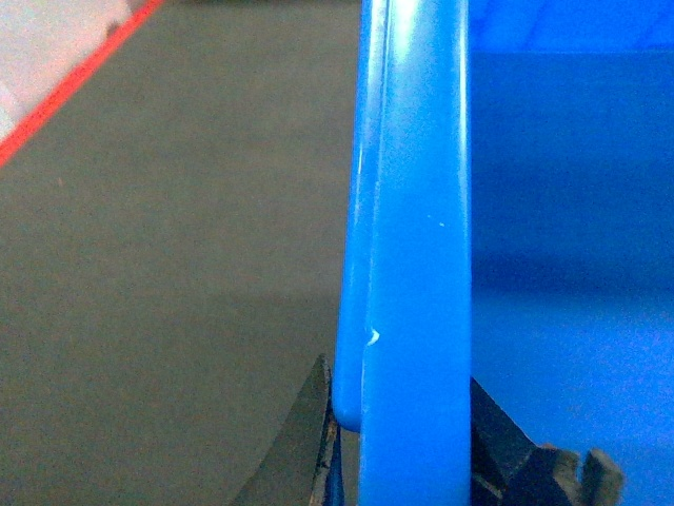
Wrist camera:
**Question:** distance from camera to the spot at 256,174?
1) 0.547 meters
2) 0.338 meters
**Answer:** 1)

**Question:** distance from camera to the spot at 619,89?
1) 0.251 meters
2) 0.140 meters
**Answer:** 1)

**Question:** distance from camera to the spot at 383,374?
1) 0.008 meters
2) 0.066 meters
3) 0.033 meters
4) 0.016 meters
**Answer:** 2)

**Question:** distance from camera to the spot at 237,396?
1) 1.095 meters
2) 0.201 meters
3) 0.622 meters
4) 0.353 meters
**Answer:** 4)

